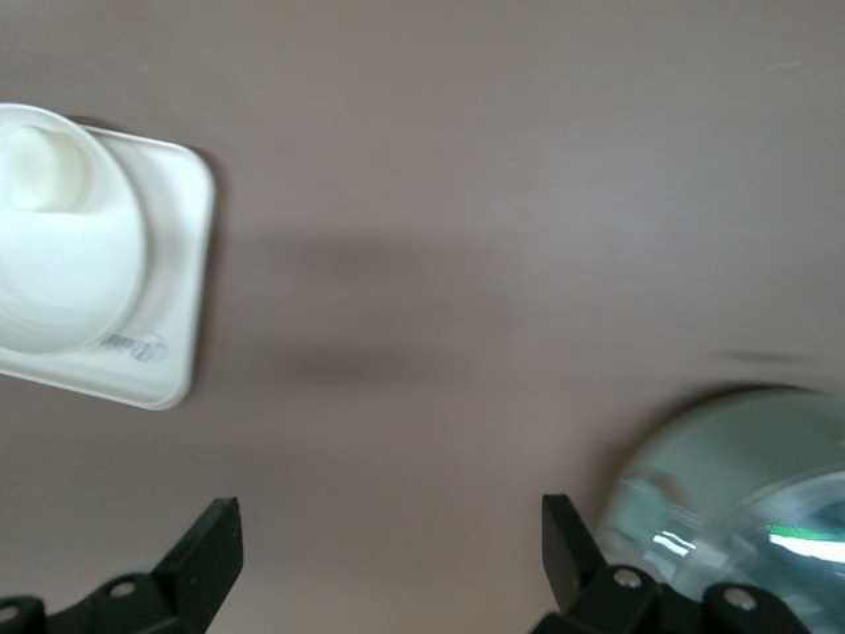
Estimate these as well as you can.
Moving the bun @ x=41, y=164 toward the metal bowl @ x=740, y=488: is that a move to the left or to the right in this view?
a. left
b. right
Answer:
b
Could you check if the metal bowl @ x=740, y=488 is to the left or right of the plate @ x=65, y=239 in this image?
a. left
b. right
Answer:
b
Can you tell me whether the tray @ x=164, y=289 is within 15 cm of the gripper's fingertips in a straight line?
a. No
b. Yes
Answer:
a
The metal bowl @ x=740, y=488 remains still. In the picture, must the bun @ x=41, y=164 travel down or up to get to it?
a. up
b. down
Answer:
b
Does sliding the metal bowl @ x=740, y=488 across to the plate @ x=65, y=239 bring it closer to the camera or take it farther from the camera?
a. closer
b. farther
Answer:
b
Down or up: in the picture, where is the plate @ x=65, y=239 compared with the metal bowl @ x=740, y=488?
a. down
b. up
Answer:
b
